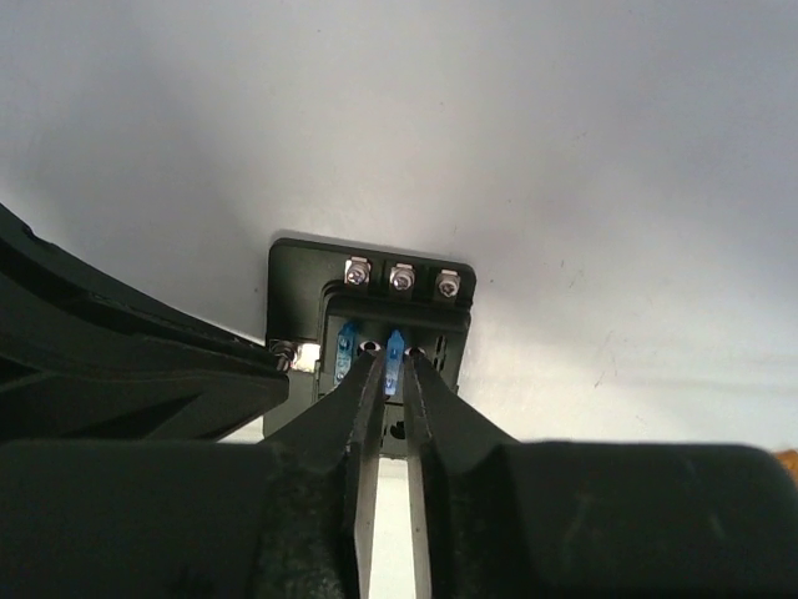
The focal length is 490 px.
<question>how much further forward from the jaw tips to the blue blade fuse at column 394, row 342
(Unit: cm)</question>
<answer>0.9</answer>
